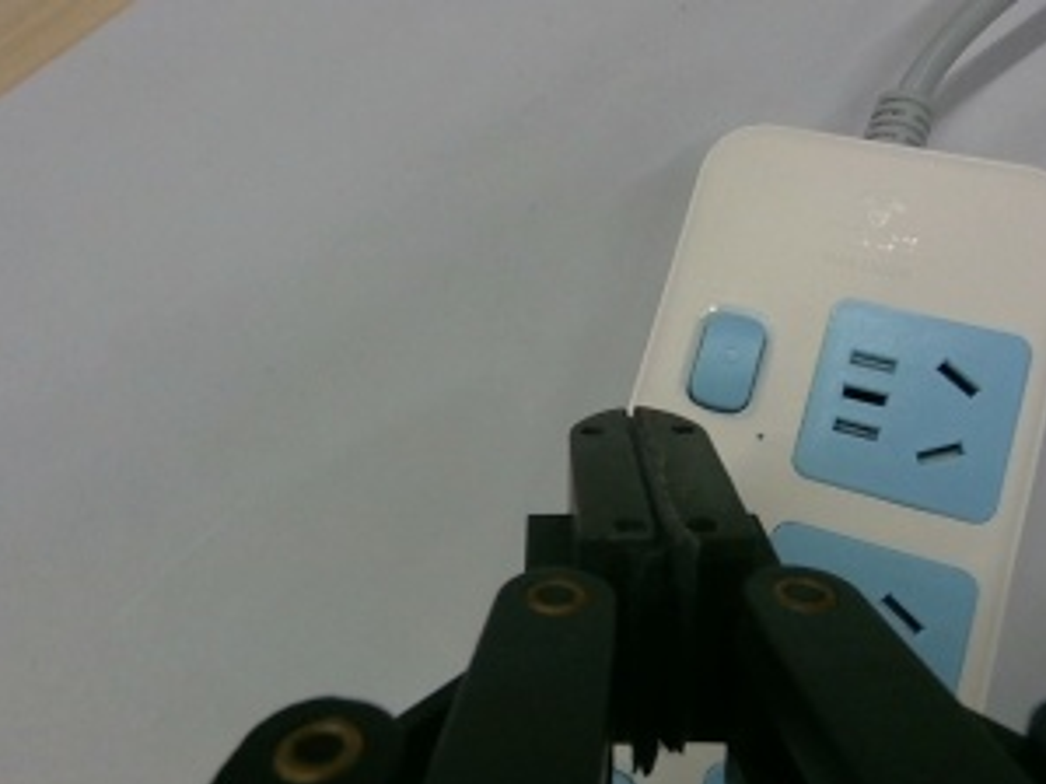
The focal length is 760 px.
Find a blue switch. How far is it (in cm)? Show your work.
Pixel: (732, 341)
Edges: (714, 411), (738, 316)
Apparent size = sqrt((738 - 714)^2 + (411 - 316)^2) = 98 px
True size ≈ 1.8 cm
Distance from the camera = focal length * true size / apparent size = 760 * 1.8 / 98 = 14.0 cm
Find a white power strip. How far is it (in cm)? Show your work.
Pixel: (865, 306)
Edges: (645, 361), (1038, 445)
Apparent size = sqrt((1038 - 645)^2 + (445 - 361)^2) = 402 px
True size ≈ 6.9 cm
Distance from the camera = focal length * true size / apparent size = 760 * 6.9 / 402 = 13.0 cm
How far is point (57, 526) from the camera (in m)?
0.196
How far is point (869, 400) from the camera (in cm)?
13.4
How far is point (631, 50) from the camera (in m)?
0.194
